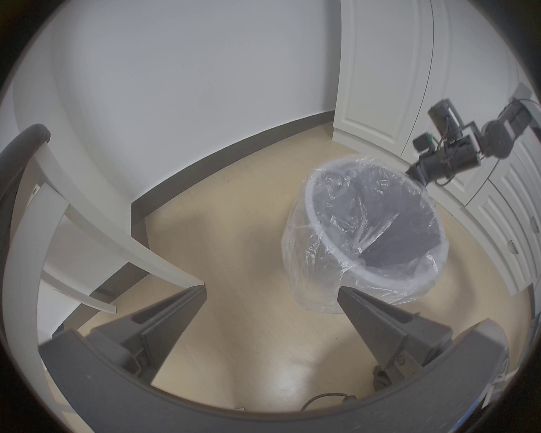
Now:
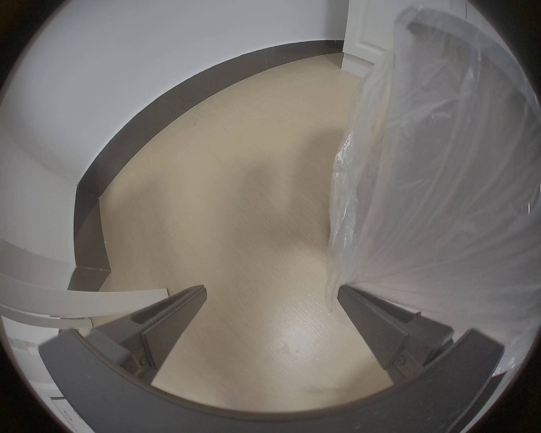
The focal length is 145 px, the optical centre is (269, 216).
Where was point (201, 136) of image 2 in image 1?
[232, 192]
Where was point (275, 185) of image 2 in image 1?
[276, 228]
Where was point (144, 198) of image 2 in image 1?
[190, 225]
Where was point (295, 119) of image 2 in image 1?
[292, 186]
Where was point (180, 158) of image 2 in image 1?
[218, 204]
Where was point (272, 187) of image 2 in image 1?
[275, 228]
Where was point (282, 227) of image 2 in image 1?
[278, 251]
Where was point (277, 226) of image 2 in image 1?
[276, 250]
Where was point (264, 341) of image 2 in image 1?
[263, 316]
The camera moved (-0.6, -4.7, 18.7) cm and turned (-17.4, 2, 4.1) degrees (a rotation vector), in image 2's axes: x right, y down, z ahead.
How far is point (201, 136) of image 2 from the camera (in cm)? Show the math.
In image 1: (232, 192)
Lens distortion: too large to triangulate
Depth by eye: about 32.0 cm
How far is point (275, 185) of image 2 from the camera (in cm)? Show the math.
In image 1: (276, 228)
Lens distortion: small
Without the rotation = (276, 228) rotated by (17.4, -2, -4.1) degrees = (270, 183)
Parallax in x = 270 - 275 = -5 px, too small to triangulate
Depth by eye: about 25.3 cm
